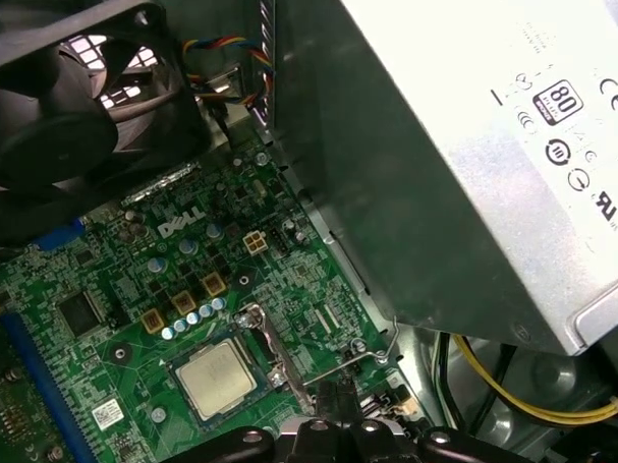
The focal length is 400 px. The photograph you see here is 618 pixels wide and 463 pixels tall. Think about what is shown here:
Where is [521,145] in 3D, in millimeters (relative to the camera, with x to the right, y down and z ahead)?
(51, -21, 96)

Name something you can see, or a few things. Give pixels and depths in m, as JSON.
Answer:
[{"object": "thin socket lever", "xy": [345, 364], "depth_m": 0.221}, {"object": "green motherboard", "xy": [110, 285], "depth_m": 0.218}]

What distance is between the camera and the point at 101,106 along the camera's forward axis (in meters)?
0.130

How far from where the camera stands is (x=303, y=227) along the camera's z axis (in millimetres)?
233

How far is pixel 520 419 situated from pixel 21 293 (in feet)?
0.955

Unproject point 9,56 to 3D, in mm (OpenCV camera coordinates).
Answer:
(-64, -38, 87)

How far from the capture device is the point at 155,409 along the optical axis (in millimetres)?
207

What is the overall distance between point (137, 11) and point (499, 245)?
0.101m

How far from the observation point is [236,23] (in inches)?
6.56

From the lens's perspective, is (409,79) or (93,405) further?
(93,405)

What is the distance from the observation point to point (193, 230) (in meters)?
0.227

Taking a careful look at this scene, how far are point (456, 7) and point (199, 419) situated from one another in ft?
0.687

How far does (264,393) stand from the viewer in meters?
0.213

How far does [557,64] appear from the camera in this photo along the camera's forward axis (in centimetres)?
10.1

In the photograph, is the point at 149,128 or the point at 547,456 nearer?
the point at 149,128

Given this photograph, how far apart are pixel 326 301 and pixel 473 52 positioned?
0.156m

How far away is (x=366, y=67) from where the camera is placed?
0.344 ft

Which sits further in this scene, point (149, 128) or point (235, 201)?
point (235, 201)
